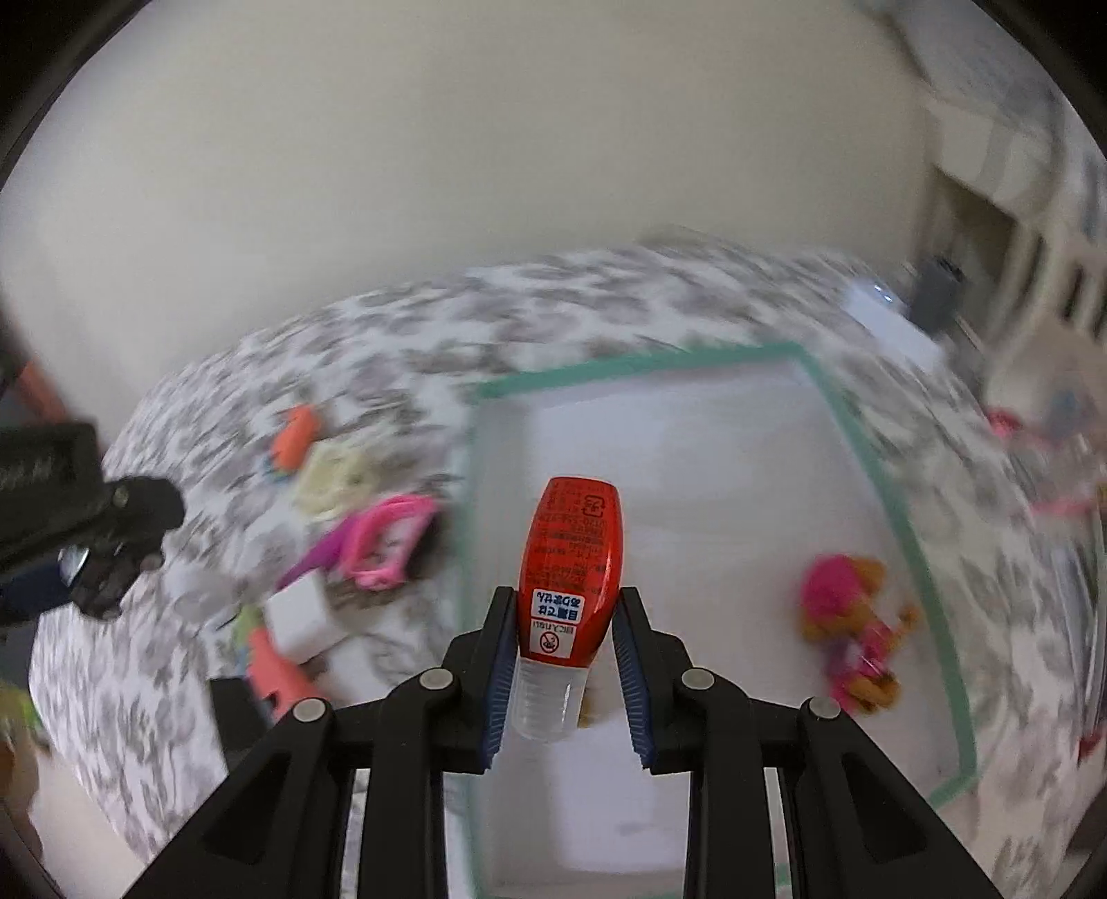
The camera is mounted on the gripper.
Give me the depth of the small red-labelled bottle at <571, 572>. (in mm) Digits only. 111
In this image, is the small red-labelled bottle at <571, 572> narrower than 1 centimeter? no
